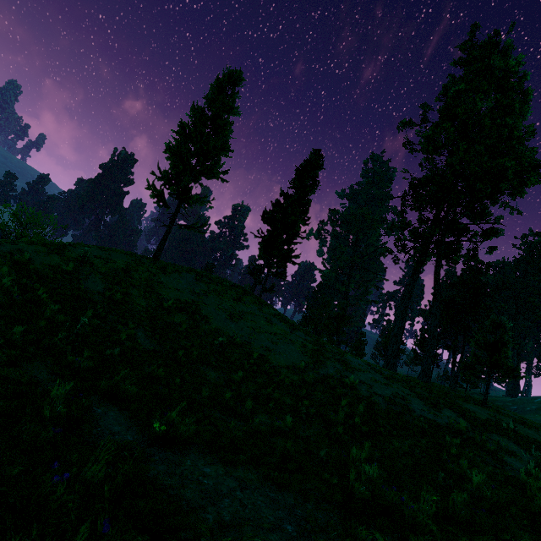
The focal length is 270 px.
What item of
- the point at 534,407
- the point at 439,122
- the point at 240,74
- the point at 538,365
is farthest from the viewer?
the point at 538,365

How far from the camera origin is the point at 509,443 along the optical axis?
11.4m

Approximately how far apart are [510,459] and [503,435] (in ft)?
11.2

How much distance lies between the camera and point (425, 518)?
11.2 ft

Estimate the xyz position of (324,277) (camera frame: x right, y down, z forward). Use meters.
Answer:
(12.08, 1.62, 60.88)

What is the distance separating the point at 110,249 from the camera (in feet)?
54.0

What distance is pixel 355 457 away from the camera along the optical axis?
17.1 feet

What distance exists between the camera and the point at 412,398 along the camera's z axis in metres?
13.7

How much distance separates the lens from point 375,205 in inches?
2872

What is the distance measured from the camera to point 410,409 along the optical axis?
11.8m

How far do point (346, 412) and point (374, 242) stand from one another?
64.3 metres

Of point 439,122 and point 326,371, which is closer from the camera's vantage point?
point 326,371

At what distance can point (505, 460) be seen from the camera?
933 cm

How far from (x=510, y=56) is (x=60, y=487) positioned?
49.7 metres

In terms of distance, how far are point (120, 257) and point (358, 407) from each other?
47.6 ft

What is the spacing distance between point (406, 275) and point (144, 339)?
8265 centimetres

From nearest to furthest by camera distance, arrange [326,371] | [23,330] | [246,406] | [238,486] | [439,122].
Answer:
[238,486] < [23,330] < [246,406] < [326,371] < [439,122]

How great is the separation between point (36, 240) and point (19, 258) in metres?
3.78

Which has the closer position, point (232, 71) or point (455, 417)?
point (455, 417)

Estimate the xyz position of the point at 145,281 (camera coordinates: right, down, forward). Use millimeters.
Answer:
(-6604, 604, 14328)

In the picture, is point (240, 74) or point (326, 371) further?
point (240, 74)

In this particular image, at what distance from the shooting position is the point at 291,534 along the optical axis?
2.89m

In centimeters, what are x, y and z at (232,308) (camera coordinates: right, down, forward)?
(-232, 238, 1672)
